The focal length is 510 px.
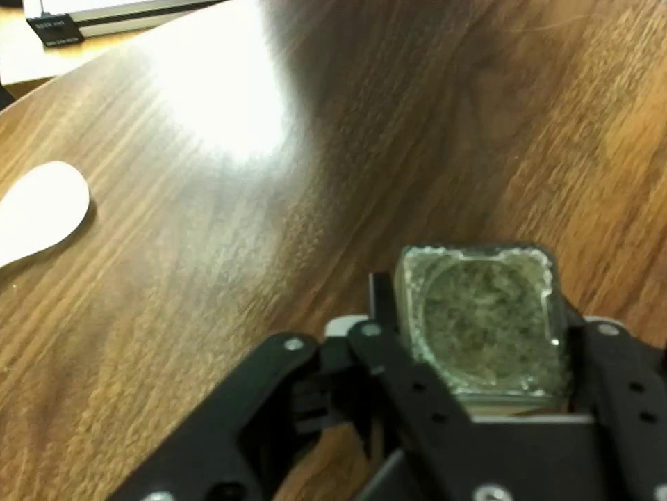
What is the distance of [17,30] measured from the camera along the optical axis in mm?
539

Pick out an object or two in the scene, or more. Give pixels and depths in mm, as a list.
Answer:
- white spoon (39,208): 248 mm

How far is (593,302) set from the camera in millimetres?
249

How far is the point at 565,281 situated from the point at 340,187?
0.124 meters

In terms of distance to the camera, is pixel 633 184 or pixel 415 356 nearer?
pixel 415 356

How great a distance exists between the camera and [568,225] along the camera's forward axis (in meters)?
0.260

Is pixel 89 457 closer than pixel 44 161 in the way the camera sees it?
Yes

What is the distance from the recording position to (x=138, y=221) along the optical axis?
25.6 centimetres

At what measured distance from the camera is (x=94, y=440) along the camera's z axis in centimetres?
22.7

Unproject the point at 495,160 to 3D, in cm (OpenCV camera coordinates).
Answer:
(8.7, -4.9, 27.0)

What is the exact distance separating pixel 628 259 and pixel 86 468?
0.900 ft

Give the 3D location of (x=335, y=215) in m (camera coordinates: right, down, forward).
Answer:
(0.001, -0.018, 0.259)

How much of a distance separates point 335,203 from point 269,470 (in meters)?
0.174

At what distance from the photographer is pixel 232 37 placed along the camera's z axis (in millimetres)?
289

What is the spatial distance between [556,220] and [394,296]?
6.18 inches

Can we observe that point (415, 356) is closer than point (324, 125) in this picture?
Yes

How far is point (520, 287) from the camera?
0.130 metres

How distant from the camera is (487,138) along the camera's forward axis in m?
0.274
